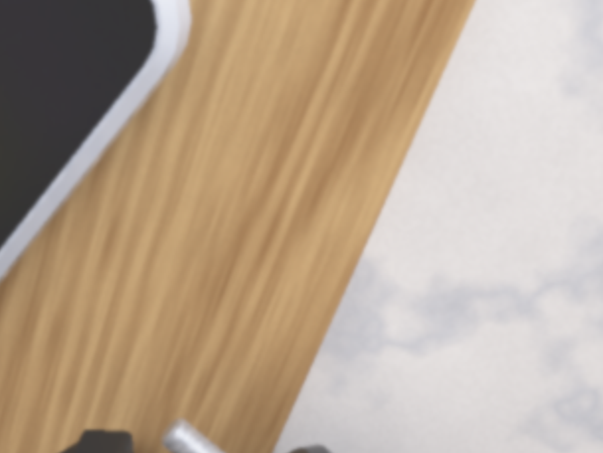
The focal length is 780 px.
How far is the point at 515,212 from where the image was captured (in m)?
0.10

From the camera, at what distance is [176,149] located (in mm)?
106

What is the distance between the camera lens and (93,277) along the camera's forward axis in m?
0.12

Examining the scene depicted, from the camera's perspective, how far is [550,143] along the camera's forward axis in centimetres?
10.0

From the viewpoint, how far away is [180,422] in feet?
0.36

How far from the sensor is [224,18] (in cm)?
9.8

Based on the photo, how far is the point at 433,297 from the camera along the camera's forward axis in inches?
4.40
